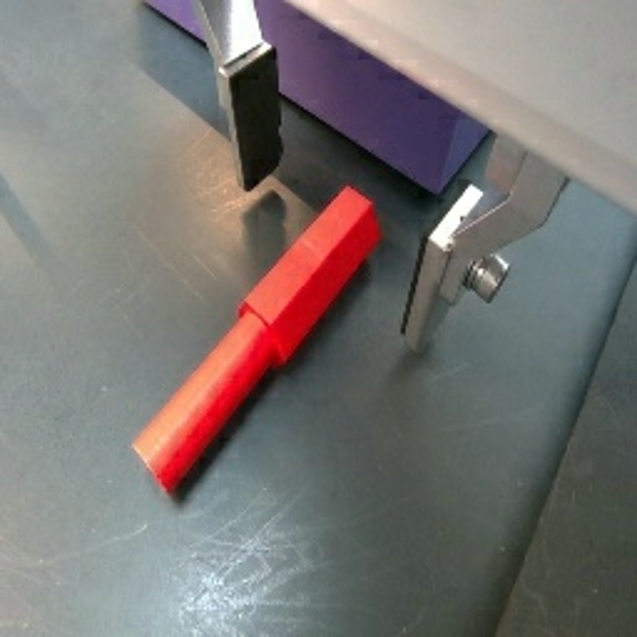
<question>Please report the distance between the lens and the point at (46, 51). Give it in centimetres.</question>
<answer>22.7 centimetres</answer>
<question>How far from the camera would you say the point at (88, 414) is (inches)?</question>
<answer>4.9 inches</answer>
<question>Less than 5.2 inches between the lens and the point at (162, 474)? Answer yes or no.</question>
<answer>yes</answer>
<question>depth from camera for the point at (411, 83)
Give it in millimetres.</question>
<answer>150 millimetres</answer>
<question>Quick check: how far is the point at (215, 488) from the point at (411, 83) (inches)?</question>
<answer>5.1 inches</answer>
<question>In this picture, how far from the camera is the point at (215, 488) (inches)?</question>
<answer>4.5 inches</answer>
